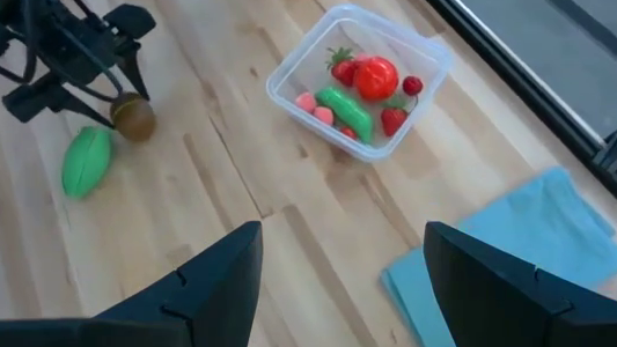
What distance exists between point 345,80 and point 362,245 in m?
0.214

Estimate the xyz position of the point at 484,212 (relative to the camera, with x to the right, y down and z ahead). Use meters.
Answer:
(0.189, 0.042, 0.400)

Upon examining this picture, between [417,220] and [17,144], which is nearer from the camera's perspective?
[417,220]

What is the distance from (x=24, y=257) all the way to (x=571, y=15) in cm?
200.7

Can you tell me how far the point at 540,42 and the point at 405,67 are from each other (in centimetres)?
140.2

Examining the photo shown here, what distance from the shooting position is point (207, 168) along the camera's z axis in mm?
475

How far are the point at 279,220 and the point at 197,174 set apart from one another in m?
0.123

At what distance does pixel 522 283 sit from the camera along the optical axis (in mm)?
68

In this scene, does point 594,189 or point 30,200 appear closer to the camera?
point 594,189

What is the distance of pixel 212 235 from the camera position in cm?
43.9

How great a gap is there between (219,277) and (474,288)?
0.176 feet

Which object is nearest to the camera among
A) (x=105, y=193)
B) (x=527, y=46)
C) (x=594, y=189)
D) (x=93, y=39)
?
(x=93, y=39)

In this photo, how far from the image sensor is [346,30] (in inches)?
19.31

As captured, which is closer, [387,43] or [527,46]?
[387,43]

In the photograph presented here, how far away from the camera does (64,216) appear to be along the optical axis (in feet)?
1.535

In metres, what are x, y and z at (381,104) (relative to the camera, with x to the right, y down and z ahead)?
(0.093, -0.088, 0.481)

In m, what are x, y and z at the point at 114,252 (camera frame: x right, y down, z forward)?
(-0.226, 0.092, 0.443)

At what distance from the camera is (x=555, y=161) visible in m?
0.436

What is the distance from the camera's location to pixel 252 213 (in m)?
0.445

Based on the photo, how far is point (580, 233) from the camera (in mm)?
385

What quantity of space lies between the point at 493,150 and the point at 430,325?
8.73 inches

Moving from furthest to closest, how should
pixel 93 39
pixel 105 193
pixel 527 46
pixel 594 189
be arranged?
pixel 527 46 → pixel 105 193 → pixel 594 189 → pixel 93 39

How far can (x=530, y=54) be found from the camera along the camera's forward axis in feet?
4.976
